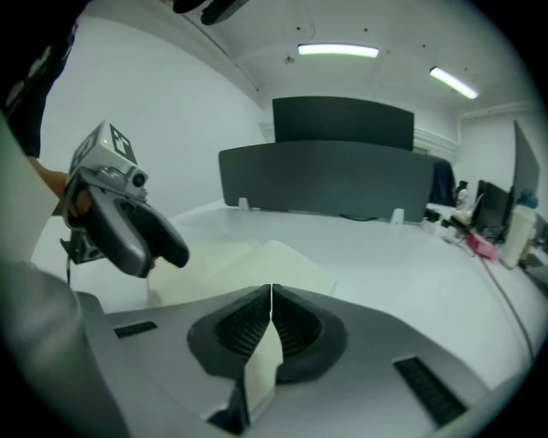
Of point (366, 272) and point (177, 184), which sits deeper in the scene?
point (177, 184)
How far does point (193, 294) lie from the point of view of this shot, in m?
0.157
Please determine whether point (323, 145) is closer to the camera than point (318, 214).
Yes.
